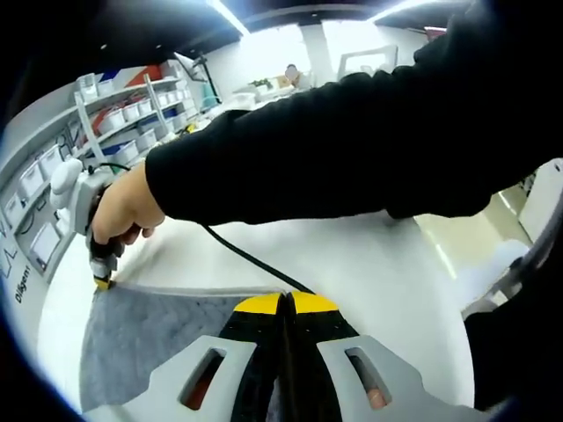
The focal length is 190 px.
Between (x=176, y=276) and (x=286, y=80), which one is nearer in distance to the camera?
(x=176, y=276)

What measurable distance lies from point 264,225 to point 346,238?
0.091 m

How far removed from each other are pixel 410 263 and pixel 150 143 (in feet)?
10.770

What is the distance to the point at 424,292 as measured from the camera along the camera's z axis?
0.105m

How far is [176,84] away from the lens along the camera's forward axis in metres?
2.922

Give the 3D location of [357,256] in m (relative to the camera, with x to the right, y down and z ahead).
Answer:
(0.063, 0.040, 0.150)

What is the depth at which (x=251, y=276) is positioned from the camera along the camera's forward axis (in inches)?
6.32

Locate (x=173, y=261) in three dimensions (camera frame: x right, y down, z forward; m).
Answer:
(-0.138, 0.063, 0.196)

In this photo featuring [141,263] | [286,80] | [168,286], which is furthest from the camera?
[286,80]

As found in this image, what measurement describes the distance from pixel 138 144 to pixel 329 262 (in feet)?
10.391

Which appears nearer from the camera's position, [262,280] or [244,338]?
[244,338]

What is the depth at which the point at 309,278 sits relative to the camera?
147 millimetres

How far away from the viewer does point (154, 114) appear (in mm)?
2372

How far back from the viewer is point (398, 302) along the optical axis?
107mm

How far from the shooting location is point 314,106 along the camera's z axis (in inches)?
3.92

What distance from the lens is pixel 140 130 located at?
7.801 ft

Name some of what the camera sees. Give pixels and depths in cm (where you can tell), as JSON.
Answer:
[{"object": "white table", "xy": [378, 264], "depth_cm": 13.8}, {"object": "black cable", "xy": [251, 259]}]

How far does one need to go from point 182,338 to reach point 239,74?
185.21 inches
